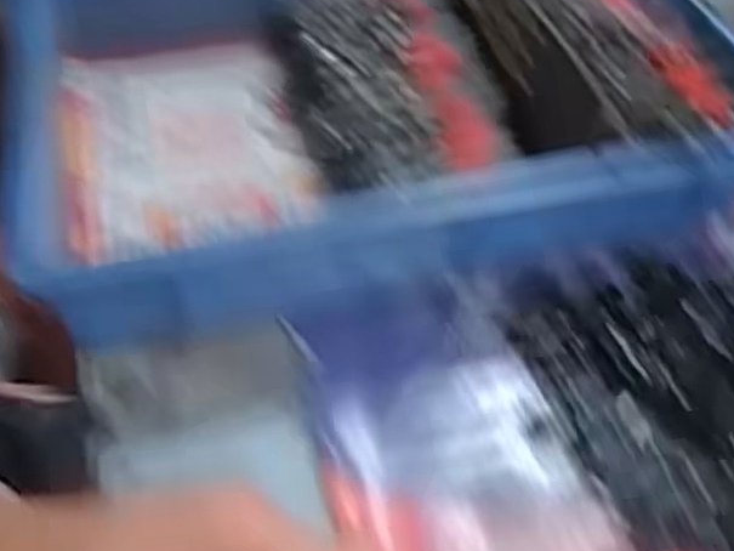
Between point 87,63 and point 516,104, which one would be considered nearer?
point 516,104

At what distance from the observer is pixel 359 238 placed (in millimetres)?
432

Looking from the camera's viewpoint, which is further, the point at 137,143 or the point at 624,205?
the point at 137,143

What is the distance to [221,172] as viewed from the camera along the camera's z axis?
0.563 metres

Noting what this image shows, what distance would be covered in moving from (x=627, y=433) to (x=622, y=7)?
10.64 inches

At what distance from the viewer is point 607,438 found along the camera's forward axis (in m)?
0.425

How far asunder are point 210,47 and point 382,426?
1.094 ft

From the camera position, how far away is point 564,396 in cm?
44.3

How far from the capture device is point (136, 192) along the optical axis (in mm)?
546

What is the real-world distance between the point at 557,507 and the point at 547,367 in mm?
75

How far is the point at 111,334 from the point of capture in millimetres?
449

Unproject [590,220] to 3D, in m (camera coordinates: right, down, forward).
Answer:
(0.121, -0.030, 0.467)

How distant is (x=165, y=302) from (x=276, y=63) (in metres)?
0.263

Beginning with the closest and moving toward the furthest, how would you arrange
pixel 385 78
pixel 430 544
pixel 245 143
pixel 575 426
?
1. pixel 430 544
2. pixel 575 426
3. pixel 385 78
4. pixel 245 143

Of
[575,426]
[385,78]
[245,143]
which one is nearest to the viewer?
[575,426]

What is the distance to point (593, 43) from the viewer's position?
0.505 m

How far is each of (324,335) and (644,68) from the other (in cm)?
23.8

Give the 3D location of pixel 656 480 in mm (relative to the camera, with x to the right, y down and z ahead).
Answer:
(133, 92, 408)

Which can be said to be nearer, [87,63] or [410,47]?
[410,47]

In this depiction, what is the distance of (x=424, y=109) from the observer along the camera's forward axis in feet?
1.664

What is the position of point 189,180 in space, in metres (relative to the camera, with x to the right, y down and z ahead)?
(-0.110, -0.061, 0.555)

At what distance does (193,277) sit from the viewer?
1.412 ft

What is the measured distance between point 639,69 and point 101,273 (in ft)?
1.031
